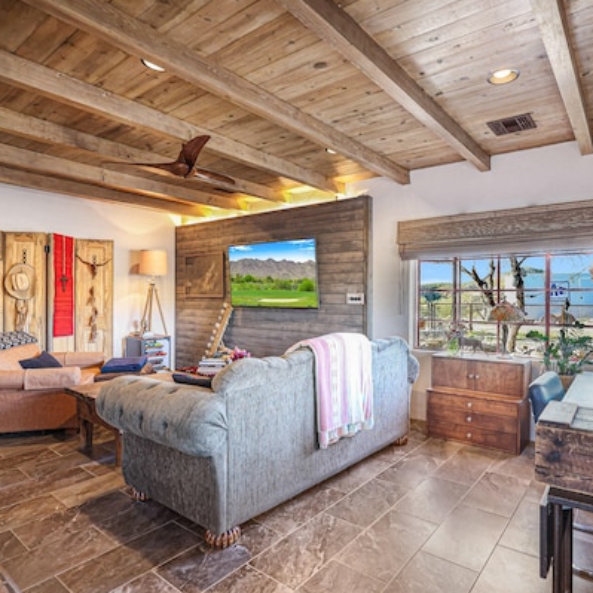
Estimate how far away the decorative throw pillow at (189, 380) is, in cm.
268.7
